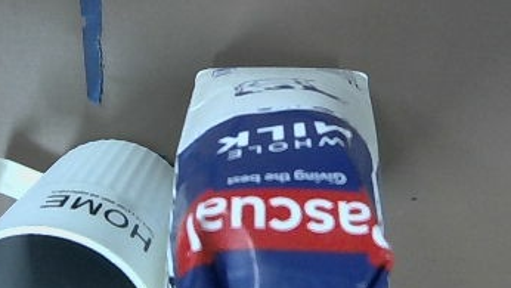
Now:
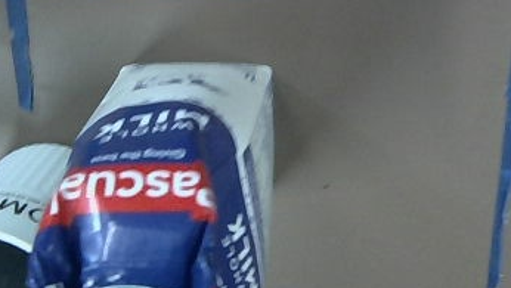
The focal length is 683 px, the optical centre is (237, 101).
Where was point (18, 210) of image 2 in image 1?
[93, 210]
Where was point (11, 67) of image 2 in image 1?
[81, 57]
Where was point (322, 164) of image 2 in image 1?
[410, 175]
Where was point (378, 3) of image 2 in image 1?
[485, 2]
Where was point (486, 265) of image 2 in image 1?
out of view
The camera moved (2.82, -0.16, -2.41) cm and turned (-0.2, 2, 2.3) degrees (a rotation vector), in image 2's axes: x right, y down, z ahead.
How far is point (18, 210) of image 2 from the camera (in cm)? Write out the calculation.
Match in image 1: (93, 210)
Lens distortion: small
With the camera's turn undone = (93, 210) rotated by (0.2, -2, -2.3) degrees = (72, 215)
Shift in x = 72 - 18 = 54 px
Pixels from centre = 72 - 237 = -165 px
Depth = (focal length × move right - pixels from centre × move ahead) / shift = (683 × 2.82 - (-165) × (-2.41)) / 54 = (1926.06 - 397.65) / 54 = 1528.41 / 54 = 28.3 cm
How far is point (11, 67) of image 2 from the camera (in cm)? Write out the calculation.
Match in image 1: (81, 57)
Lens distortion: small
With the camera's turn undone = (81, 57) rotated by (0.2, -2, -2.3) degrees = (54, 61)
Shift in x = 54 - 11 = 43 px
Pixels from centre = 54 - 237 = -183 px
Depth = (focal length × move right - pixels from centre × move ahead) / shift = (683 × 2.82 - (-183) × (-2.41)) / 43 = (1926.06 - 441.03) / 43 = 1485.03 / 43 = 34.5 cm
